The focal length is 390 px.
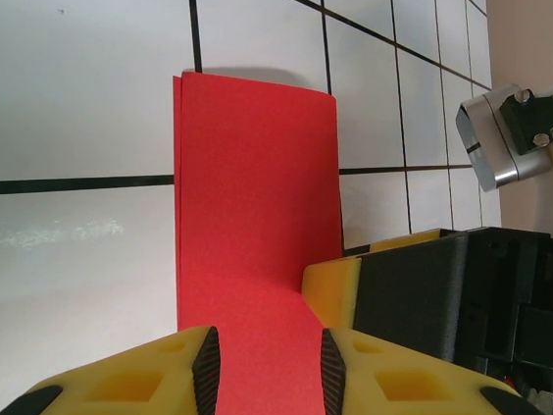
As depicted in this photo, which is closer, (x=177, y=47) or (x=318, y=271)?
(x=177, y=47)

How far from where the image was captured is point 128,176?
0.463ft

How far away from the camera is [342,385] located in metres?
0.08

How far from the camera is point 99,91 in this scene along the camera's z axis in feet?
0.44

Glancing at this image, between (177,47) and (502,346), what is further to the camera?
(177,47)

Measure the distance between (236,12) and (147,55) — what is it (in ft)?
0.19

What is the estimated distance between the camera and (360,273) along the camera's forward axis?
0.474 ft

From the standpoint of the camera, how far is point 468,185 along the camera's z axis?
433 mm

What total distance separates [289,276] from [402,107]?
189 millimetres

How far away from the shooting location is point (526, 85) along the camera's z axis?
1.799 ft

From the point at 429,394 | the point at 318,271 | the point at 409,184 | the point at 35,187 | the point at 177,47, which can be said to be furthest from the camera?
the point at 409,184

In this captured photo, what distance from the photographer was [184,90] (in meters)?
0.16

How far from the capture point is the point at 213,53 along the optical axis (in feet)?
0.56

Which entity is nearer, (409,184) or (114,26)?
(114,26)

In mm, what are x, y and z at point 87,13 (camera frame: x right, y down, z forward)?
(-66, -68, 131)

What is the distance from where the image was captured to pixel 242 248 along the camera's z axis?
0.588 ft

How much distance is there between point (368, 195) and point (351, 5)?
130 mm

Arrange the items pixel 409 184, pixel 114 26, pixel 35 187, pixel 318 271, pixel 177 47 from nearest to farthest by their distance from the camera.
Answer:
pixel 35 187 → pixel 114 26 → pixel 177 47 → pixel 318 271 → pixel 409 184

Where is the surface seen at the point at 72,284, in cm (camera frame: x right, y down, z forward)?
(-6.7, 2.5, 12.5)

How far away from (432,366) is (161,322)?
107mm

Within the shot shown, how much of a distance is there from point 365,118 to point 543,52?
43.1 centimetres

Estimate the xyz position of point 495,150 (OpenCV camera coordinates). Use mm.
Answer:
(92, -24, 165)

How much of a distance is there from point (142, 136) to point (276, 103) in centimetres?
7.8
